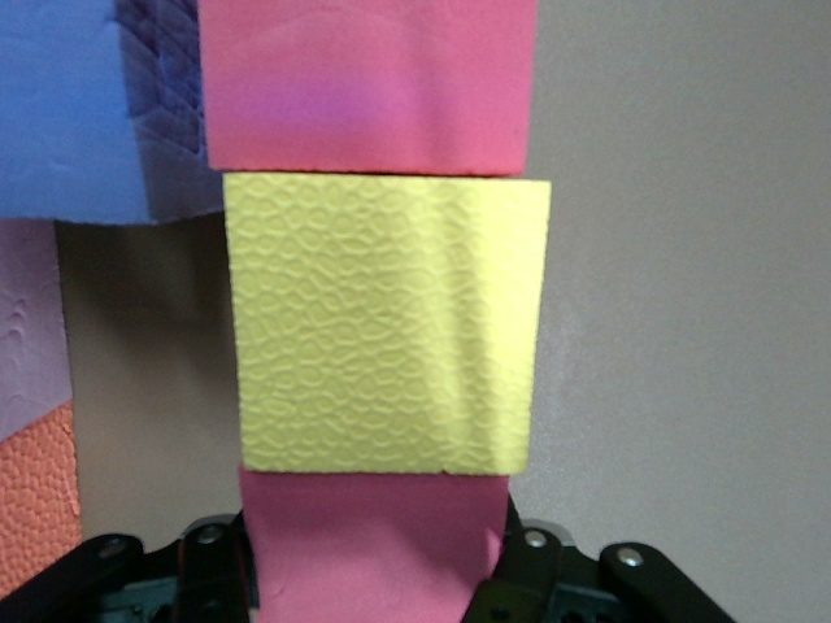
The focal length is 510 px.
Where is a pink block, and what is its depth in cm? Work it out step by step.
Location: (369, 560)
Endpoints: (252, 544), (500, 544)
Size in pixels = 500 - 252 = 248 px
True size ≈ 5.5 cm
Depth = focal length · true size / size in pixels = 510 · 5.5 / 248 = 11.3 cm
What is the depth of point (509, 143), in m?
0.091
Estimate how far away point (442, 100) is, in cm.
8.8
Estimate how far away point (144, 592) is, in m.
0.102
